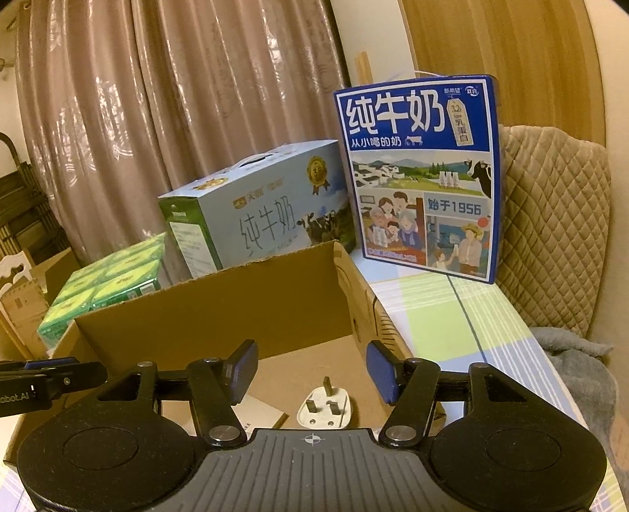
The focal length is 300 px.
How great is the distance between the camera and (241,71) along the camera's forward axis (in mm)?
1091

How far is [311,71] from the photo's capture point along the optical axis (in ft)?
3.711

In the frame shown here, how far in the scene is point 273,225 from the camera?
396 mm

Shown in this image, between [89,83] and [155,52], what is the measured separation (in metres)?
0.442

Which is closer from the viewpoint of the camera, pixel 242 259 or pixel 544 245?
pixel 242 259

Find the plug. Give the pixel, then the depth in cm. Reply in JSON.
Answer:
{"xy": [325, 410], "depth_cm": 25.0}

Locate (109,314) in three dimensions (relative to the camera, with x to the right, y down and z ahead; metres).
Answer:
(-0.236, 0.063, 0.283)

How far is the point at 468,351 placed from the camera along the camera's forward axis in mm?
292

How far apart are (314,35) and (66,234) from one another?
70.87 inches

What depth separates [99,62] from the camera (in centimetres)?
98.8

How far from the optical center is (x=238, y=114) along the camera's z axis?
1.182 metres

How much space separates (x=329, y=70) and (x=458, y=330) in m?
1.177

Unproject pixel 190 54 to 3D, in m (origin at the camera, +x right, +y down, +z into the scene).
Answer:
(-0.556, -0.923, 1.054)

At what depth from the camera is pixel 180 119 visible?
117.0cm

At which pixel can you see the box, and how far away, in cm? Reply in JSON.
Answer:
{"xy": [217, 314], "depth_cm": 31.0}

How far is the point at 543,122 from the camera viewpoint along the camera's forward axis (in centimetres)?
41.6

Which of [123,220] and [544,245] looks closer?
[544,245]

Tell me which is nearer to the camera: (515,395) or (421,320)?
(515,395)

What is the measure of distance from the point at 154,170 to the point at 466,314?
4.792ft
